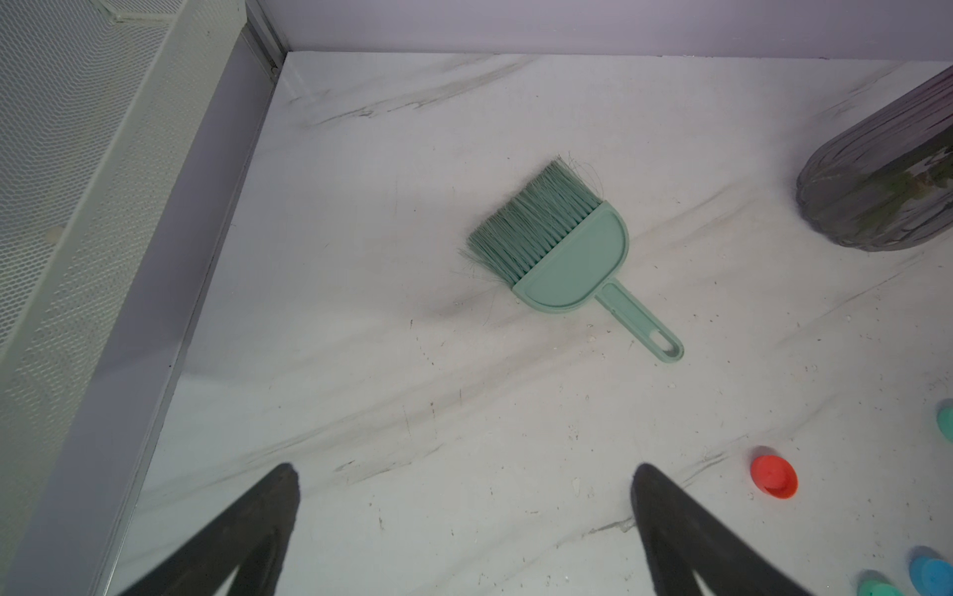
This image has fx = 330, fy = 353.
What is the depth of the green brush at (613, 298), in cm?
27.6
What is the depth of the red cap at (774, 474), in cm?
22.8
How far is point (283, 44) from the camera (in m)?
0.43
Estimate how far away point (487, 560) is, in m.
0.24
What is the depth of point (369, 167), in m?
0.35
